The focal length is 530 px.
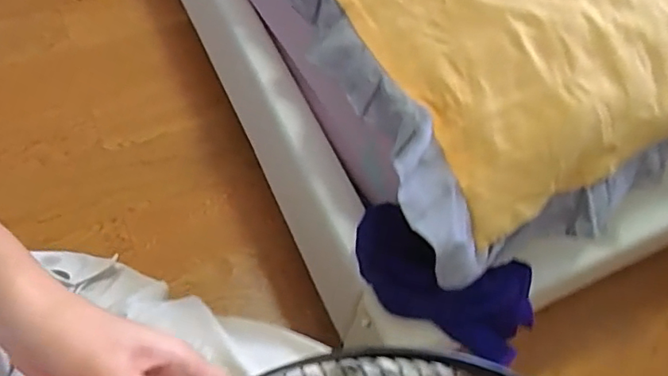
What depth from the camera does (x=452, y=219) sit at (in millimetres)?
373

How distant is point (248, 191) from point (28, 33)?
559 mm

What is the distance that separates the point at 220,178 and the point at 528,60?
58.9cm

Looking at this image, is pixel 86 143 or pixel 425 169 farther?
pixel 86 143

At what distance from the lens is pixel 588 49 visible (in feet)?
1.297

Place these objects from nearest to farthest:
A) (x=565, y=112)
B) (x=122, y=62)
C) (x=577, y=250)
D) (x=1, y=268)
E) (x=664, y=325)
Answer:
(x=1, y=268) < (x=565, y=112) < (x=577, y=250) < (x=664, y=325) < (x=122, y=62)

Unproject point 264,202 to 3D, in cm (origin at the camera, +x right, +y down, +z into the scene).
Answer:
(-11.3, 2.3, 85.2)

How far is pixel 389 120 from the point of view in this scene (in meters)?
0.409

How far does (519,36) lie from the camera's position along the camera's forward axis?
0.391 m

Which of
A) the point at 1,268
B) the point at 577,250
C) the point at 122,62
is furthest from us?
the point at 122,62

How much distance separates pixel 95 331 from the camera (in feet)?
0.820

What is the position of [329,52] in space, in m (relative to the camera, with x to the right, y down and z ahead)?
(-0.004, -0.112, 0.437)

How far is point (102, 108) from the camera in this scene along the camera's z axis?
915 millimetres

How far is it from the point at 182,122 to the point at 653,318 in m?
0.809

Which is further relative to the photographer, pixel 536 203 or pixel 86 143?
pixel 86 143

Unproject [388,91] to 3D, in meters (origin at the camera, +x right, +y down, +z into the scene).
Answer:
(0.041, -0.073, 0.405)

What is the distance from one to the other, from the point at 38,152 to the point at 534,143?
0.785 metres

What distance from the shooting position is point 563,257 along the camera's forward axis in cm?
49.6

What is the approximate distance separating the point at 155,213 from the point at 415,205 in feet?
1.902

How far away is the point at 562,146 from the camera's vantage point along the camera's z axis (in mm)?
380

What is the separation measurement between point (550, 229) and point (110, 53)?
83.9cm

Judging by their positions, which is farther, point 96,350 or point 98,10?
point 98,10

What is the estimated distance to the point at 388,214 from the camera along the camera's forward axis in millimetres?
462
